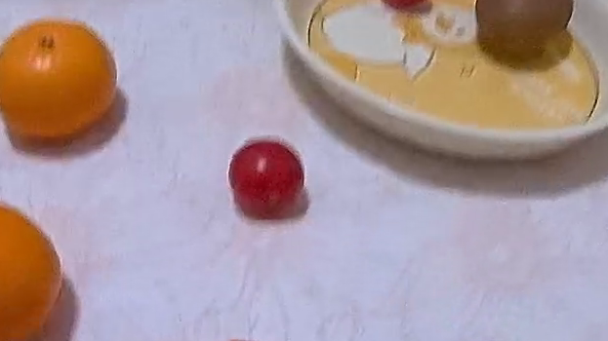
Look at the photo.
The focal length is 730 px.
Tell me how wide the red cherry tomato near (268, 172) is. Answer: 1.2in.
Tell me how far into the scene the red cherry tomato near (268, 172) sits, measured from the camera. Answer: 11.5in.
